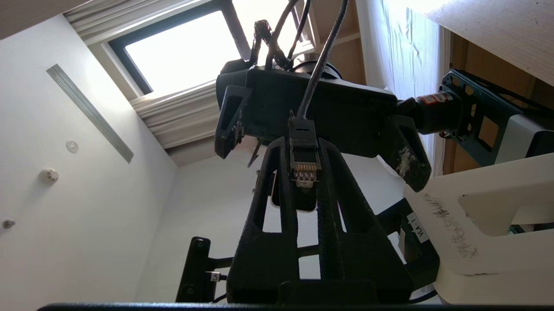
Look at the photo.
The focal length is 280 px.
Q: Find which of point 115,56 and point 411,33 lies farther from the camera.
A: Point 115,56.
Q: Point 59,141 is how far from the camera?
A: About 1.78 metres.
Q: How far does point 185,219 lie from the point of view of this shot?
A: About 2.44 metres.
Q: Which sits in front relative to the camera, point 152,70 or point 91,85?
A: Point 91,85.
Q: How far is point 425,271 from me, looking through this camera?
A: About 0.29 metres.
